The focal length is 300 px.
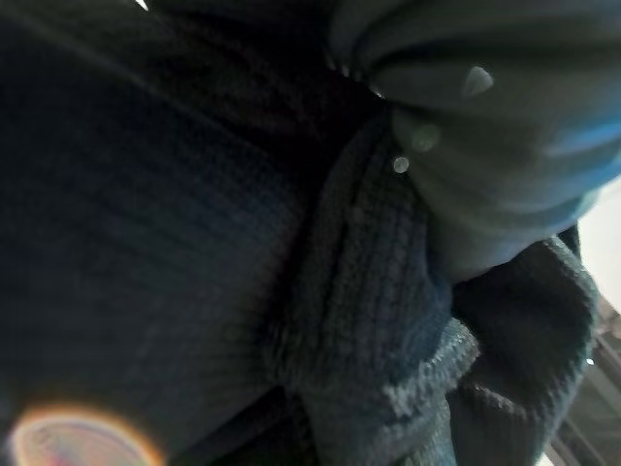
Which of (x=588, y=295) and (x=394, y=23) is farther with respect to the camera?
(x=588, y=295)

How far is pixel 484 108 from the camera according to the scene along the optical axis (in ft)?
0.171

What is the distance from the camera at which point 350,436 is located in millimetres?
66

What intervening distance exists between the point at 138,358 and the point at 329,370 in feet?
0.121

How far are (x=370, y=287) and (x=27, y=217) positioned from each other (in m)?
0.059

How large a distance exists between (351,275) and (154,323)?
0.130ft

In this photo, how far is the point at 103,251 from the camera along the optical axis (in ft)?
0.163

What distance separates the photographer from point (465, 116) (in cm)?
5.5

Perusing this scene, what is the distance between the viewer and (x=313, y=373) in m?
0.066

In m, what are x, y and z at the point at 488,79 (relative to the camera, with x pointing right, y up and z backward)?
(0.027, 0.027, -0.049)

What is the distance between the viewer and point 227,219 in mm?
62

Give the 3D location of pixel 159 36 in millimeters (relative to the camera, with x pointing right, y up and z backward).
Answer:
(-32, 43, -61)

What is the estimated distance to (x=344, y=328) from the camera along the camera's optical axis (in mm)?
65

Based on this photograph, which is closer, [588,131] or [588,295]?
[588,131]

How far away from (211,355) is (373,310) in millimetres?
36

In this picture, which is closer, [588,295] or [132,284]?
[132,284]

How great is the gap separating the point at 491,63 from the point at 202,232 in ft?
0.188

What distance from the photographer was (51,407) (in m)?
0.049

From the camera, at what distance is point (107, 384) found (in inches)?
2.09

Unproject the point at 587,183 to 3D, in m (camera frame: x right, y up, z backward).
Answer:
(0.050, 0.013, -0.058)
